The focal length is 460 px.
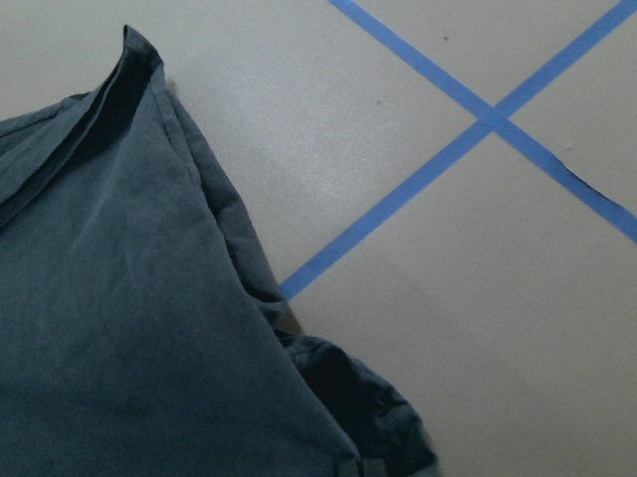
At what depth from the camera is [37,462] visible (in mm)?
227

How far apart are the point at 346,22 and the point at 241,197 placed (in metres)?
0.132

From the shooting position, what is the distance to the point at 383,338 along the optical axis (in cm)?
21.2

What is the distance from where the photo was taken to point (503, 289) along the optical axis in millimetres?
208

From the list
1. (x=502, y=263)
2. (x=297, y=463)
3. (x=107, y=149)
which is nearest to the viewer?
(x=297, y=463)

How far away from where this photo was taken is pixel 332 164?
253 mm

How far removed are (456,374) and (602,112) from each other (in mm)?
149

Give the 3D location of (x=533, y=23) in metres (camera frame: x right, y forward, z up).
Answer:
(0.120, 0.257, 0.120)

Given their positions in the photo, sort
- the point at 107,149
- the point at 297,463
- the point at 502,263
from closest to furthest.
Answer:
the point at 297,463
the point at 502,263
the point at 107,149

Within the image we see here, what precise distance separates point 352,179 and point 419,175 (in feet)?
0.115

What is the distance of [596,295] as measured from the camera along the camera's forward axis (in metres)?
0.199

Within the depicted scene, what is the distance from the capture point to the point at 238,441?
0.670 ft

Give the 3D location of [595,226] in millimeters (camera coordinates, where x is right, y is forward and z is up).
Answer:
(126, 209, 5)

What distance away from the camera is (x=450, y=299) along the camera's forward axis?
0.212 m

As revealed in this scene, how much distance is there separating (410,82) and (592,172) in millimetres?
105

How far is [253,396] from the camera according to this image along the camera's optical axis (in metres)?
0.202

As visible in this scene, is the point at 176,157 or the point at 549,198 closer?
the point at 549,198

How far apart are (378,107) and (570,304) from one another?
0.141 metres

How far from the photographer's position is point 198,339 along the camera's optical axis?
0.704 ft

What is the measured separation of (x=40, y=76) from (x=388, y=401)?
1.088 feet

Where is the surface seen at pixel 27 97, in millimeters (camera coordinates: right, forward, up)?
(-210, 330, 100)

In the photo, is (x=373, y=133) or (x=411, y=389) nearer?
(x=411, y=389)
